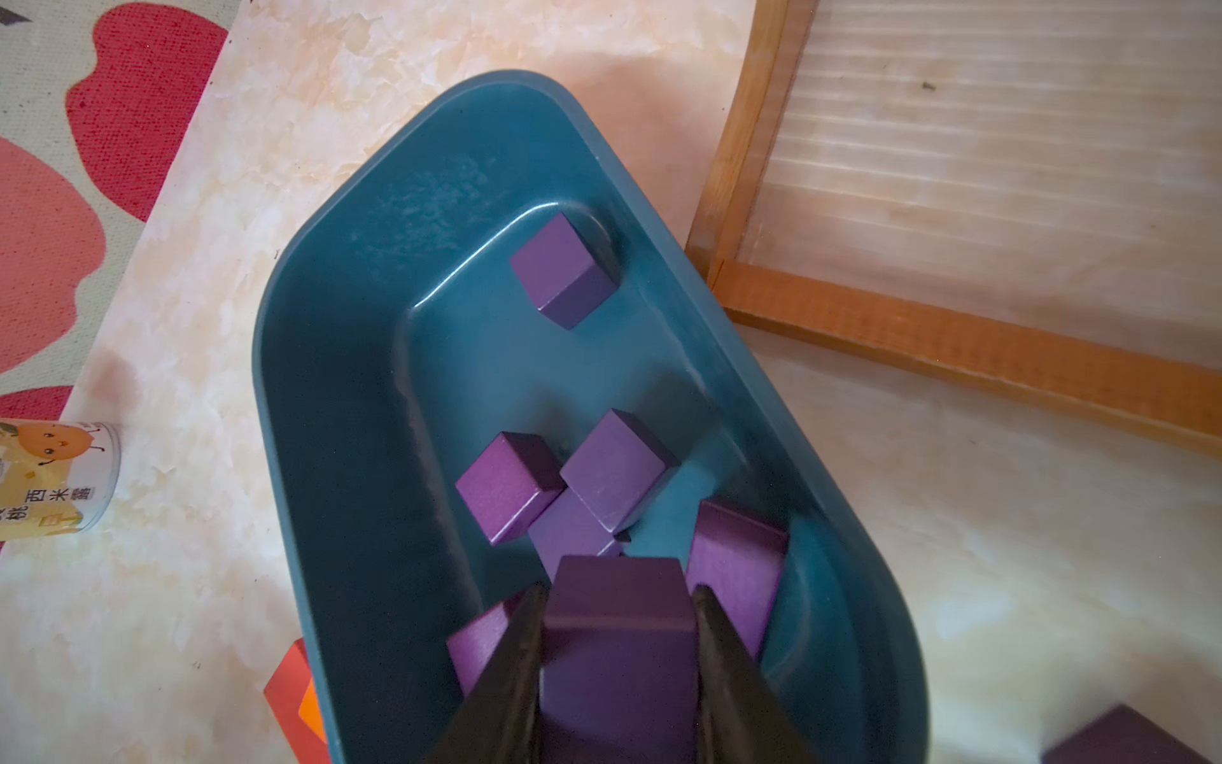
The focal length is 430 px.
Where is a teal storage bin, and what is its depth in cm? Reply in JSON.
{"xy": [409, 356], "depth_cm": 22.9}
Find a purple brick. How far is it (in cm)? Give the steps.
Position in the image: (617, 677)
Opposite edges: (543, 660), (697, 660)
Apparent size = 697 - 543 = 154 px
True size: about 2.6 cm
Distance = focal length * true size / apparent size = 430 * 2.6 / 154 = 7.3 cm
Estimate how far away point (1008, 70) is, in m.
0.16
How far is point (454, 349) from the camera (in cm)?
22.1
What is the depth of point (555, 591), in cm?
8.2
